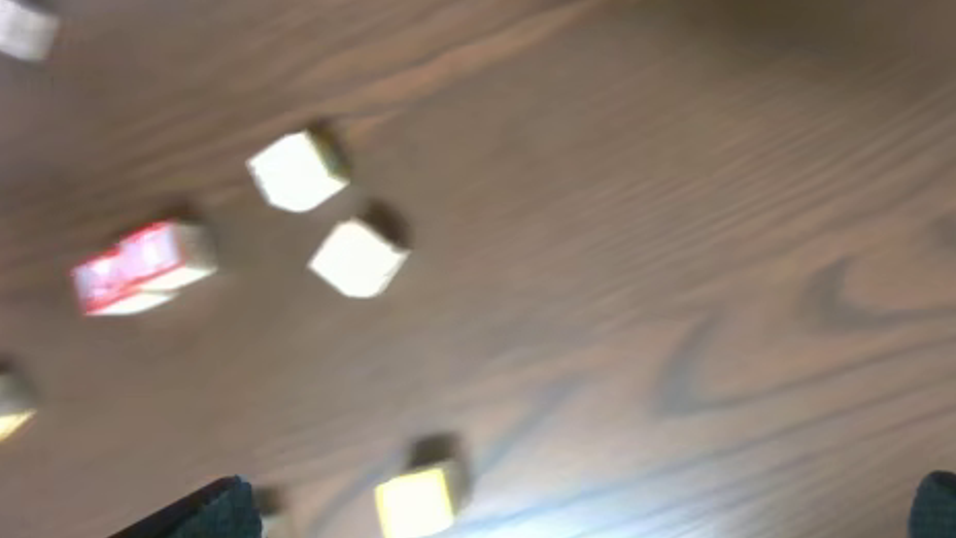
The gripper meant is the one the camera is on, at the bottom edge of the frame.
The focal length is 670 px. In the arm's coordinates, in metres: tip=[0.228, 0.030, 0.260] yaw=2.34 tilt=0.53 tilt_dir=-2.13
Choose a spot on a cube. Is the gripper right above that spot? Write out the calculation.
Cube: at (299, 178)
Spot straight below the gripper: (644, 387)
Offset right in the picture ~ -0.186 m
Offset up in the picture ~ 0.112 m
Picture right, in the arm's axes = (cos(yaw), sin(yaw)) = (cos(2.34), sin(2.34)) = (-0.696, 0.718)
Picture up, in the arm's axes = (-sin(yaw), cos(yaw)) = (-0.718, -0.696)
Move = offset right * picture right + offset up * picture up = -0.186 * (-0.696, 0.718) + 0.112 * (-0.718, -0.696) = (0.049, -0.211) m
Target = tip + move = (0.228, 0.030) + (0.049, -0.211) = (0.277, -0.181) m
Length of the move = sqrt(0.049**2 + (-0.211)**2) = 0.217 m
Lined up (within 0.02 m)? 0.217 >= 0.02, so no
